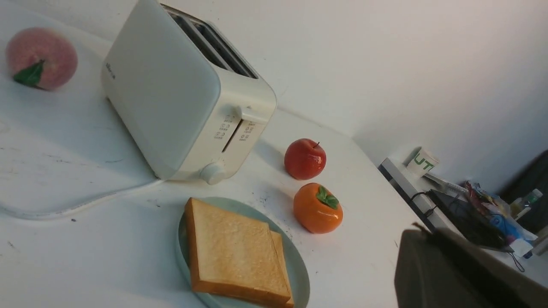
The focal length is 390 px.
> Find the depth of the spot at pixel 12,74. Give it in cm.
Approx. 46.9 centimeters.
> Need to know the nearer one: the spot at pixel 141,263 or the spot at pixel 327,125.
The spot at pixel 141,263.
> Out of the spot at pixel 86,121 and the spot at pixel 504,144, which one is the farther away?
The spot at pixel 504,144.
